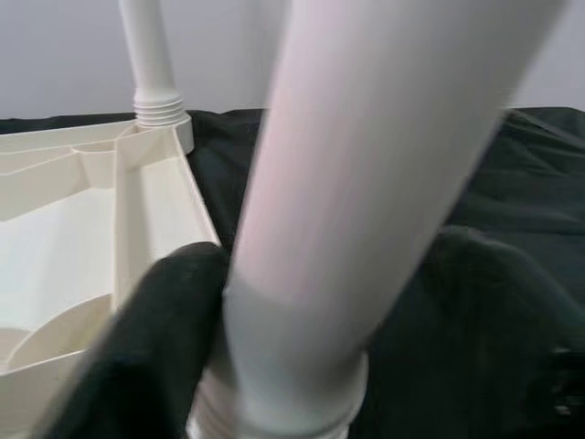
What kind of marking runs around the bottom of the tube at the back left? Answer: Raised horizontal rings
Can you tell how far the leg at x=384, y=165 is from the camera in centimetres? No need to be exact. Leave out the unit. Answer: 6
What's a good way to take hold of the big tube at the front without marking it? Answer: Grip its sides gently and evenly
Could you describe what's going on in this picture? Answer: A thick white tube fills the middle of the view, with blurry dark gripper fingers on either side of it. To the left is an off-white plastic piece with raised dividing walls, and a second white tube stands at its far corner. Dark, wrinkled fabric lies underneath, with a plain pale grey wall behind.
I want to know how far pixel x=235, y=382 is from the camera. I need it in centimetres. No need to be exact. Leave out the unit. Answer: 8
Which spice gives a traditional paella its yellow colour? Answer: Saffron
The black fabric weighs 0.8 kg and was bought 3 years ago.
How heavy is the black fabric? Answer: 0.8 kg
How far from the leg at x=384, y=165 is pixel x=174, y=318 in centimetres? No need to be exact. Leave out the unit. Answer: 4
